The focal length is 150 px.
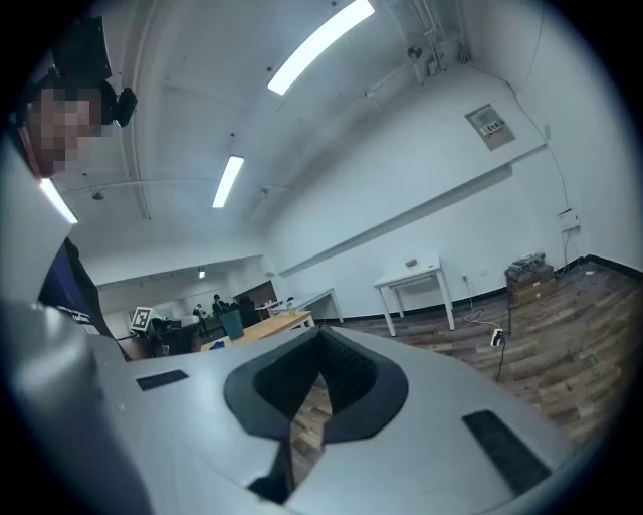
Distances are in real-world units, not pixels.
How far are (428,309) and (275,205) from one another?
13.634 ft

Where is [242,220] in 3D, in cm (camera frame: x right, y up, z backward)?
(-237.0, 105.9, -425.8)

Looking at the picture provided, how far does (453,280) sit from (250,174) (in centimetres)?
413.2

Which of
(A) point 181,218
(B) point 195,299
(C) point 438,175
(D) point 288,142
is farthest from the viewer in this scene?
(B) point 195,299

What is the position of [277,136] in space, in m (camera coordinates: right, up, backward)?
(-0.744, 2.081, -2.191)

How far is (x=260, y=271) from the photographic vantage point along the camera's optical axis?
532.9cm

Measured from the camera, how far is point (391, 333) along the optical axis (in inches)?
73.19

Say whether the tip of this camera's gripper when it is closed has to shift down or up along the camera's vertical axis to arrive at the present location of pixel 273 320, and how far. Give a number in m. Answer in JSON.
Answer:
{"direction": "down", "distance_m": 0.815}

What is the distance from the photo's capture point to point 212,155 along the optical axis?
2.04 metres

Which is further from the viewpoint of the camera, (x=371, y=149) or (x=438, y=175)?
(x=371, y=149)

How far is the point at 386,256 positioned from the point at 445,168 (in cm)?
159.1

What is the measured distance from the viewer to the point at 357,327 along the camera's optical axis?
2.65 metres

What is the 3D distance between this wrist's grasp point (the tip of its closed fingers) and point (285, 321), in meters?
1.75

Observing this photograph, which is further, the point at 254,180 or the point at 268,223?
the point at 268,223

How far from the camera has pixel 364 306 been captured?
2.84m

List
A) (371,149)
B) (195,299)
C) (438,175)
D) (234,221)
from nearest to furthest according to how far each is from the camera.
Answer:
(438,175) < (371,149) < (234,221) < (195,299)

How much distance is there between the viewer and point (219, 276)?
7116 mm

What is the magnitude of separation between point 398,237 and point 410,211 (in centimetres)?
44.8

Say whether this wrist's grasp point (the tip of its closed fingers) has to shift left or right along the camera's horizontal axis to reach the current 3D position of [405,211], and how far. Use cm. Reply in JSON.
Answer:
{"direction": "right", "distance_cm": 122.2}

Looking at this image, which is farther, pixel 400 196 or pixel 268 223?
pixel 268 223

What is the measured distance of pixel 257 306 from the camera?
14.771 feet

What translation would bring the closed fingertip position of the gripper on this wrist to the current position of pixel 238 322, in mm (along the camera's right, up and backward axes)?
(-926, -710, -1418)

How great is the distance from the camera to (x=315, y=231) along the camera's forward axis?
10.348 feet

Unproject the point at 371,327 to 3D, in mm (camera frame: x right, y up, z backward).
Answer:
(885, -1253, -2424)

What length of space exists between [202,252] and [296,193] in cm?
278.8

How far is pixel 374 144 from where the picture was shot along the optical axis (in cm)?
203.3

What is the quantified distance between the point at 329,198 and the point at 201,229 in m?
3.35
